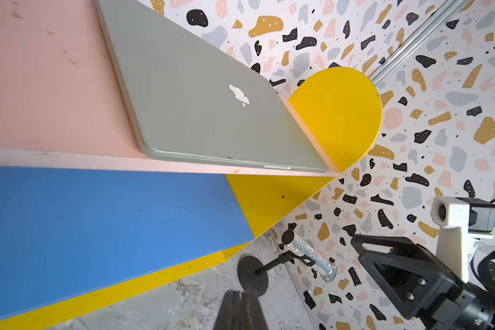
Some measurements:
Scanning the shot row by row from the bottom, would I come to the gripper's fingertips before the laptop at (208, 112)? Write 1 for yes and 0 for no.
1
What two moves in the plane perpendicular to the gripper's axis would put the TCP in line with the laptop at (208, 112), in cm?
left: 3 / up: 4
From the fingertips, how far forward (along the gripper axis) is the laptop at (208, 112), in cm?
15
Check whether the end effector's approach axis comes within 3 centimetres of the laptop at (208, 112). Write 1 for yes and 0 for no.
0
